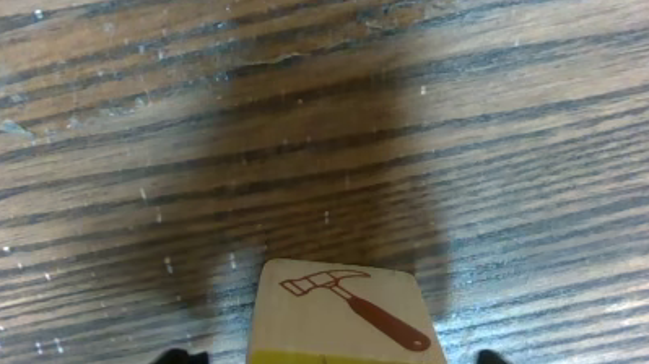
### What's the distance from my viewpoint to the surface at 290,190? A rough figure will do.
10 cm

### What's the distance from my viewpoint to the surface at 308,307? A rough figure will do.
9 cm

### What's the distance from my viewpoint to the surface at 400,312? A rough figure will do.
9 cm

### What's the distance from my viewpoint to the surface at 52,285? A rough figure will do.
11 cm

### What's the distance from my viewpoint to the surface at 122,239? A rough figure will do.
10 cm

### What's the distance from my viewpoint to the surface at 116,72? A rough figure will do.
9 cm

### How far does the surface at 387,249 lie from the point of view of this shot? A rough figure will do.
10 cm

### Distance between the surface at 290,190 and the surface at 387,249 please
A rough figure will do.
2 cm

